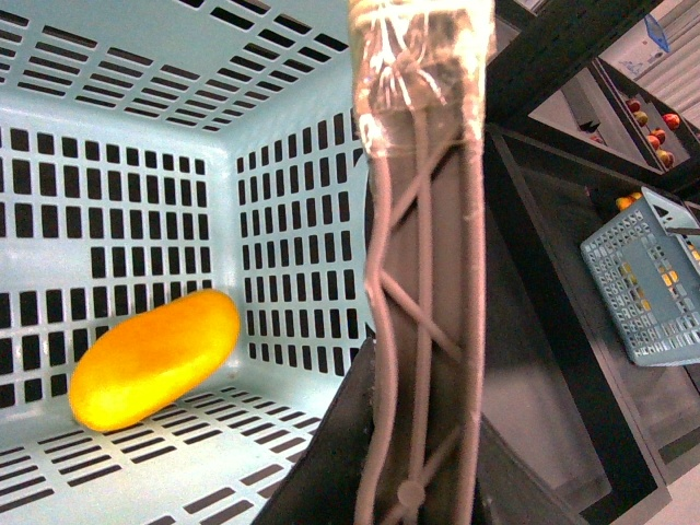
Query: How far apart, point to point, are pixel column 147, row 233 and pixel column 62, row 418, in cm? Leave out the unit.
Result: 13.0
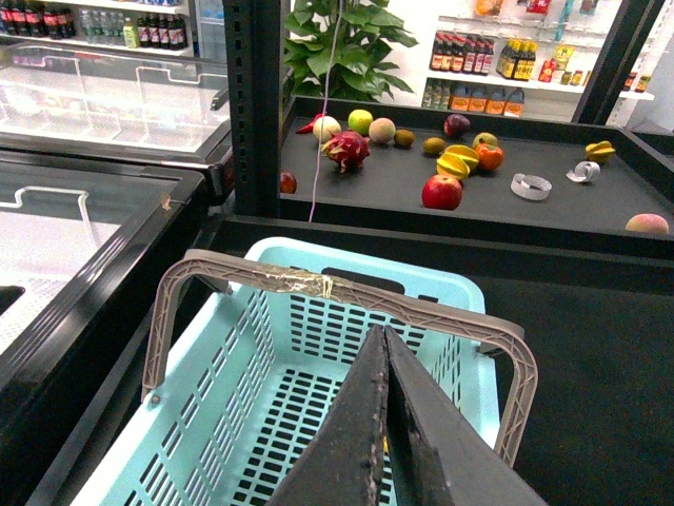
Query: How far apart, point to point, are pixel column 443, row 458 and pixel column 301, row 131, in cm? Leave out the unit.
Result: 140.9
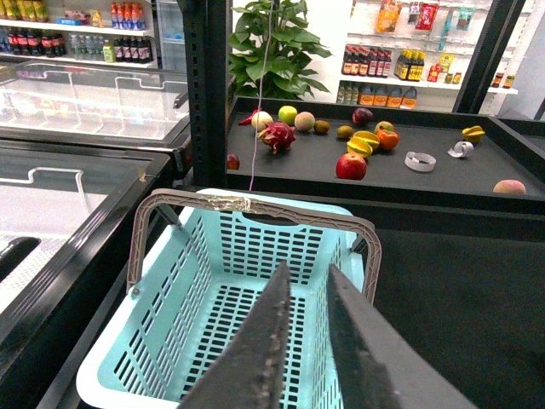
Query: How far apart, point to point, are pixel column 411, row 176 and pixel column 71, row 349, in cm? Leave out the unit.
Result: 107.4
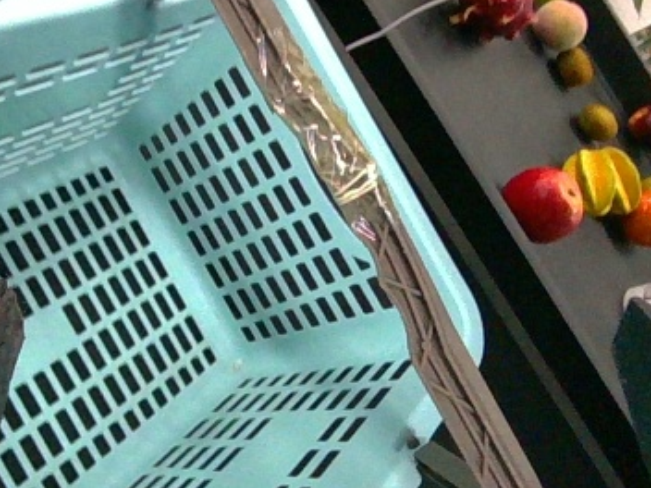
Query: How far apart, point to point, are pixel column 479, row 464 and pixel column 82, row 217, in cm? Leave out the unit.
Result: 36.0
